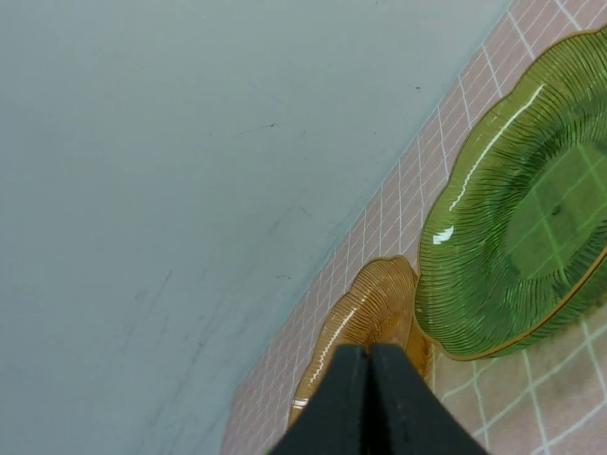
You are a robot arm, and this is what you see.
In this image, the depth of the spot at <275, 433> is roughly 0.785 m.
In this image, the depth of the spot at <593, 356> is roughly 0.300 m.
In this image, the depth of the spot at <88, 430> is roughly 1.208 m.
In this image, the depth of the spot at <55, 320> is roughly 1.039 m.
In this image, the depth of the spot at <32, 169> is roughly 0.872 m.
